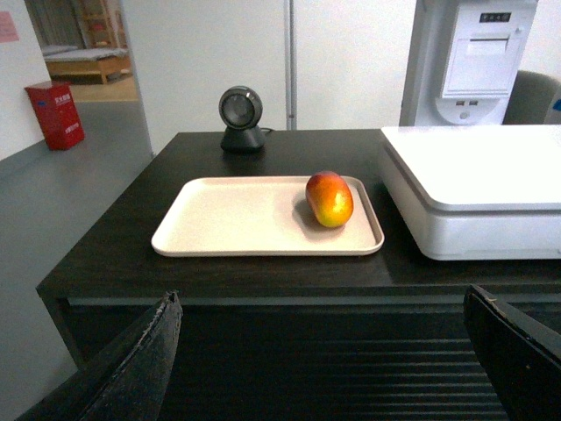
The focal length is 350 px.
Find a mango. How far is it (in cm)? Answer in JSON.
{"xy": [328, 192], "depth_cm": 47.4}
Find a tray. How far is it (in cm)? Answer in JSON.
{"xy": [221, 215], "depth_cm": 52.8}
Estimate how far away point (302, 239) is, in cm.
46.9
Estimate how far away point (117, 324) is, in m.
0.42
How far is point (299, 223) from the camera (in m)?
0.50
